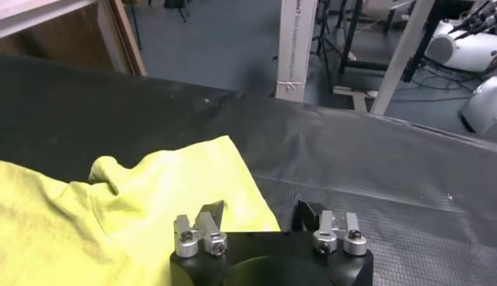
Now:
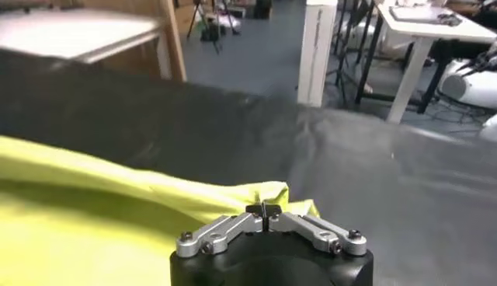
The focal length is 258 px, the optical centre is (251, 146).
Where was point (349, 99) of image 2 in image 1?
[332, 69]
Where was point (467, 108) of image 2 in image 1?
[452, 73]
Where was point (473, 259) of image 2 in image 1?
out of view
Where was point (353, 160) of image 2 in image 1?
[386, 211]
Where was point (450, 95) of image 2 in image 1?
[436, 59]
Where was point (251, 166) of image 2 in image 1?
hidden
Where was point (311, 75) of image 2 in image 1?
[294, 47]
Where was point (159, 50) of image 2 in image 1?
[101, 22]
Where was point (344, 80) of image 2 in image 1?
[326, 48]
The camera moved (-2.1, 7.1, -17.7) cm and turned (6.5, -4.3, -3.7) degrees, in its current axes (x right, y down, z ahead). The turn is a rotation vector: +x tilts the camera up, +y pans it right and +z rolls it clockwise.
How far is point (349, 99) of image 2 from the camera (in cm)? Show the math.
In image 1: (332, 69)
Lens distortion: small
Without the rotation = (332, 69) rotated by (-6.5, 4.3, 3.7) degrees = (355, 104)
Disparity in x = 355 - 349 = 6 px, too small to triangulate
Estimated depth ≈ 217.1 cm
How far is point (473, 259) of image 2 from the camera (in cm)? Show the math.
In image 1: out of view, so can't triangulate
Estimated depth ≈ 26.8 cm
